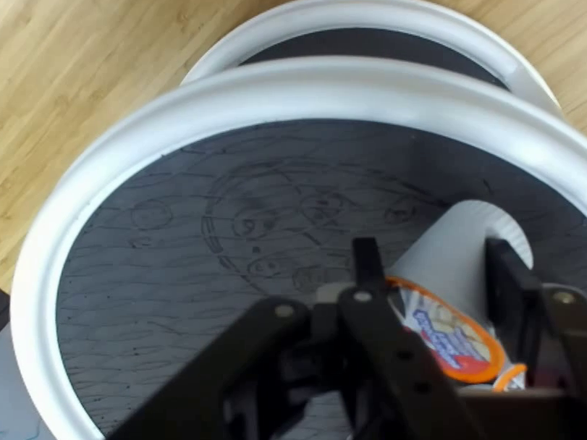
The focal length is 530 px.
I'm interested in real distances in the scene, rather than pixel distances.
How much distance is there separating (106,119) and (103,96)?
1.7cm

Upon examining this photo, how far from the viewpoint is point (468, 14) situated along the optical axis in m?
0.31

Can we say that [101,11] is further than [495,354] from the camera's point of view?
Yes

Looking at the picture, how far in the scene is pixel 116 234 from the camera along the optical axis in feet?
0.71

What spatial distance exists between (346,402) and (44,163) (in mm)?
378

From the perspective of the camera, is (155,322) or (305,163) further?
(155,322)

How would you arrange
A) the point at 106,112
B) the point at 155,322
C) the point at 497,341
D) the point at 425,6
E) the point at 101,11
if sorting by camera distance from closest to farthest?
the point at 497,341 < the point at 155,322 < the point at 425,6 < the point at 101,11 < the point at 106,112

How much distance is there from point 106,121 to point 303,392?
328 mm

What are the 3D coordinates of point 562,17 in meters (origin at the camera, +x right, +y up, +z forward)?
(0.161, 0.122, 0.303)

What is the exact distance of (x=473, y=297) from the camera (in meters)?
0.15

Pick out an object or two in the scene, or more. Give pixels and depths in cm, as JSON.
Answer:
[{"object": "white cup", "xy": [447, 257], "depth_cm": 16.3}]

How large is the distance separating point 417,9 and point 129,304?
222mm

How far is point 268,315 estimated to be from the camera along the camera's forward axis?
117 millimetres

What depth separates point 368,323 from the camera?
4.37 inches

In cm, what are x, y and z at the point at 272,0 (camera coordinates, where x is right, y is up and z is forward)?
(-1.3, 13.8, 33.3)

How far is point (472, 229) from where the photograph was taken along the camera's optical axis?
0.17 m

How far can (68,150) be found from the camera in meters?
0.42

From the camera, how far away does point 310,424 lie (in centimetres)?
27.2
